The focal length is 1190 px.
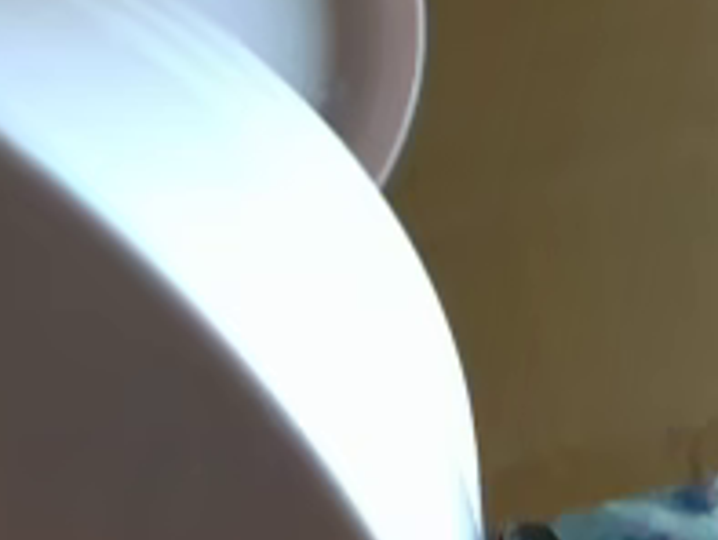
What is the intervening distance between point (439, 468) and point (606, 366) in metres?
0.674

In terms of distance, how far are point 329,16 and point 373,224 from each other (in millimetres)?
274

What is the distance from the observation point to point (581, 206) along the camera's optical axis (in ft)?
2.297

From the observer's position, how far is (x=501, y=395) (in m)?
0.755

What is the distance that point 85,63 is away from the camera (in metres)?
0.083

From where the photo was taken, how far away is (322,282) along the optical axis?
88 millimetres

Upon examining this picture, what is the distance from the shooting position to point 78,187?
0.235 feet

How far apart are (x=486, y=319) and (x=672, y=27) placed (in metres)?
0.211

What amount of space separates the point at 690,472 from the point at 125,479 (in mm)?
694

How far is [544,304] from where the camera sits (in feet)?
2.389

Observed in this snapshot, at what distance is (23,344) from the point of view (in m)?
0.127

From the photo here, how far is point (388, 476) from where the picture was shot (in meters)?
0.079

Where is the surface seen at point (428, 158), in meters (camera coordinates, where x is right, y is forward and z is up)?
(0.042, 0.694, 0.066)

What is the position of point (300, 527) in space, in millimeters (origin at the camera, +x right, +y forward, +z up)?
(-6, 126, -26)

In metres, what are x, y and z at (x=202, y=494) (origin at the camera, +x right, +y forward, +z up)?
(-0.016, 0.129, -0.023)

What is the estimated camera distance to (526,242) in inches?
28.02

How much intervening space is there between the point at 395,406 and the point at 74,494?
2.30 inches

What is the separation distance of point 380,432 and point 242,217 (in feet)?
0.058
